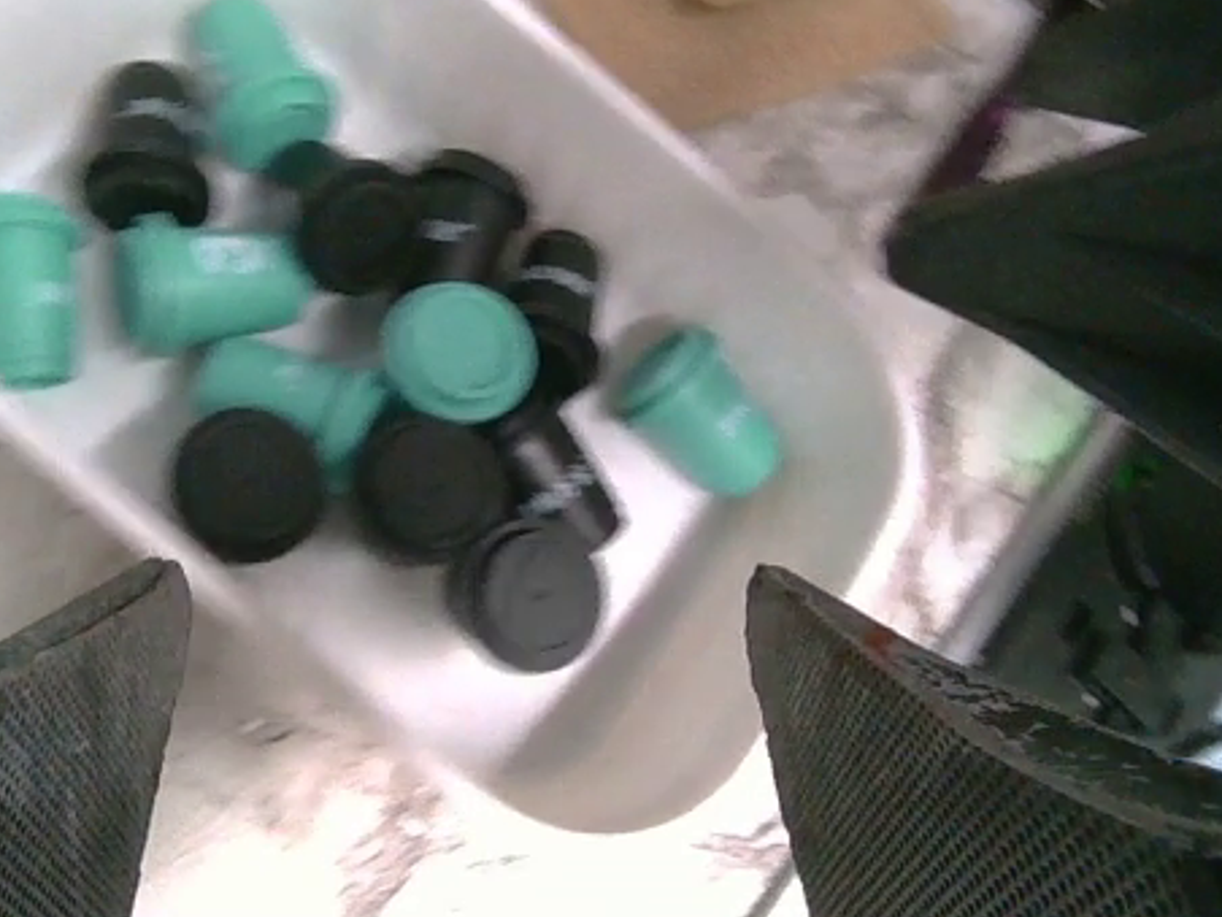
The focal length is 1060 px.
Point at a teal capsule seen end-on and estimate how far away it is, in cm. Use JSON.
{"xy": [682, 398], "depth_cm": 29.0}
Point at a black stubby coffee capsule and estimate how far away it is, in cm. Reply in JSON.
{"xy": [147, 136], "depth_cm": 26.1}
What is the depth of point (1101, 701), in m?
0.318
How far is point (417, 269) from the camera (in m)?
0.278
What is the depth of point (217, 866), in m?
0.252
